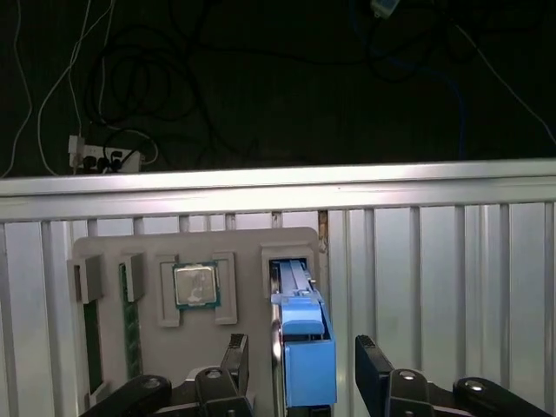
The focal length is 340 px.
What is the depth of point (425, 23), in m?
1.097
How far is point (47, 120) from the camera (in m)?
1.112
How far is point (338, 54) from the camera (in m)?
1.096
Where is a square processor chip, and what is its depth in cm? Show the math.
Position in the image: (195, 280)
Endpoints: (194, 263), (197, 307)
Span in pixels = √((197 − 194)² + (307 − 263)²) = 44 px
Real span ≈ 3.7 cm
Depth = focal length × real span / span in pixels = 340 × 3.7 / 44 = 28.6 cm
